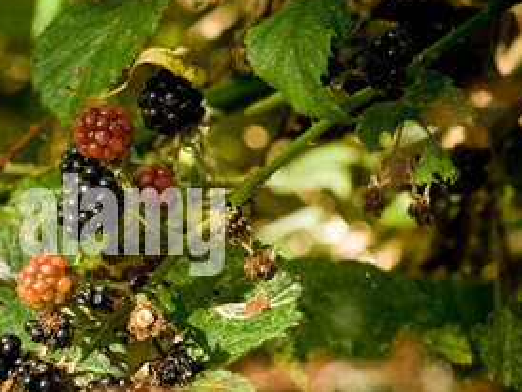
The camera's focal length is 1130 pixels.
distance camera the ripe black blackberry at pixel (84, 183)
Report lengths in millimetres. Close to 292 mm.
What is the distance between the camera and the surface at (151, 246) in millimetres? It's 311 mm away.
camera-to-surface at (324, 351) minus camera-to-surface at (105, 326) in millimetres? Just about 80 mm.
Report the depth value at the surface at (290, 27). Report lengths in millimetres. Close to 293 mm.
